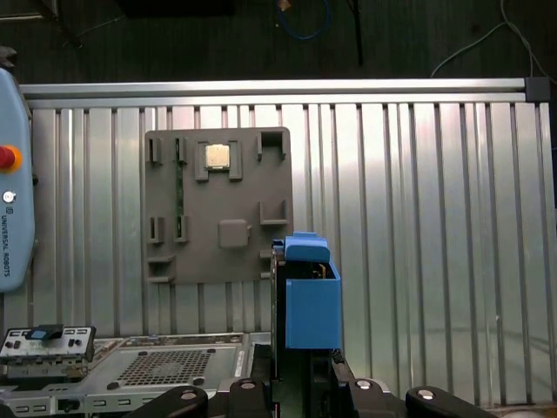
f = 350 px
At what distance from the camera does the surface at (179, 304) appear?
Close to 48.4 centimeters.
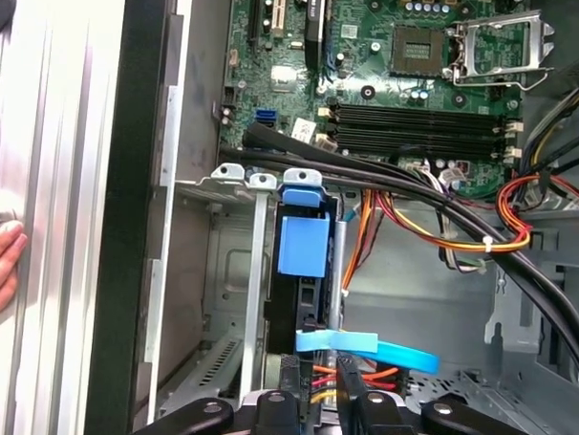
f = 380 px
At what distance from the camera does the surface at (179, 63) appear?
Close to 16.7 centimeters.
